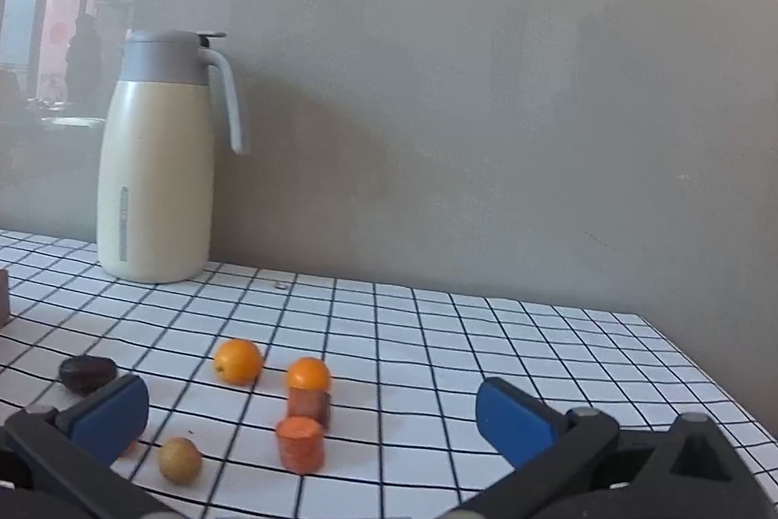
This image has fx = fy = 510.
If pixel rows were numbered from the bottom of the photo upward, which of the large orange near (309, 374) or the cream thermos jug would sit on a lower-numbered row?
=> The large orange
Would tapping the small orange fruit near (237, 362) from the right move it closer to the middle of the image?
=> No
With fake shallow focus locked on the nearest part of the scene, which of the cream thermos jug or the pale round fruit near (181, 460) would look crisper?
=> The pale round fruit
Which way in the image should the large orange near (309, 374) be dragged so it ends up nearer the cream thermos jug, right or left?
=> Left
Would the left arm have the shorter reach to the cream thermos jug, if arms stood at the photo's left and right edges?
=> Yes
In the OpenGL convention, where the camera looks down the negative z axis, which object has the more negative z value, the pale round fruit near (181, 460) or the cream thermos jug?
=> The cream thermos jug
